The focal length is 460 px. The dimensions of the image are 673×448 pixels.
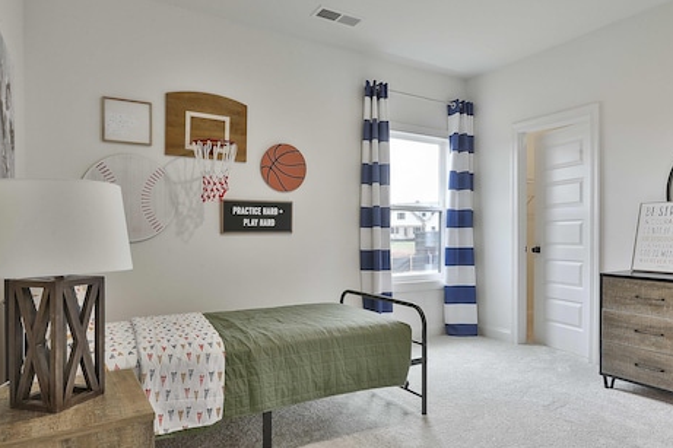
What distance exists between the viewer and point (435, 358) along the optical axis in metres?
3.94

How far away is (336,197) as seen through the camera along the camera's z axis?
13.6 ft

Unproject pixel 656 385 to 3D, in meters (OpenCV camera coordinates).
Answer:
(2.07, 1.05, 2.86)

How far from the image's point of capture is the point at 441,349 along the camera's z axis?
13.8 feet

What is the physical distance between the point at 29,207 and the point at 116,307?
7.33 feet

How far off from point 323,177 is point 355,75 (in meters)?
1.02

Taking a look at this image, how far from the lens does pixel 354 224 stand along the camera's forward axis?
13.8 ft

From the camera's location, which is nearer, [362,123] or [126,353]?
[126,353]

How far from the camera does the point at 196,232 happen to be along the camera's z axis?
3.53m

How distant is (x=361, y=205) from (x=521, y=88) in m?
1.93

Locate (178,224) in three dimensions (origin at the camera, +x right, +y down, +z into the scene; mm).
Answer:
(-1148, 1, 3475)

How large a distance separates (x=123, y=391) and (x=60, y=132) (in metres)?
2.29

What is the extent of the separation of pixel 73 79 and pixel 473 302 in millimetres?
3893

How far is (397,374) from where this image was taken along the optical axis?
272 centimetres

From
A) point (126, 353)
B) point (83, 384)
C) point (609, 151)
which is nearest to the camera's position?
point (83, 384)

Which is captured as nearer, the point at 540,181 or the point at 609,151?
the point at 609,151

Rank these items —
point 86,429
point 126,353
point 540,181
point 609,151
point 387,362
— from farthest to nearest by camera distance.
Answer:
point 540,181 → point 609,151 → point 387,362 → point 126,353 → point 86,429

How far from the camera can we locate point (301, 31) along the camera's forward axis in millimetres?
3855

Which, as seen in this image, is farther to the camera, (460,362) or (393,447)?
(460,362)

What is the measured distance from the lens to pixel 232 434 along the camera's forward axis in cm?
261

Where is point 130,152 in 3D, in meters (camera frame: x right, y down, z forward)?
(-1.43, -0.50, 3.34)

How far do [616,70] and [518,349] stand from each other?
2.54m

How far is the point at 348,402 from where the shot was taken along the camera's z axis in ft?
9.92
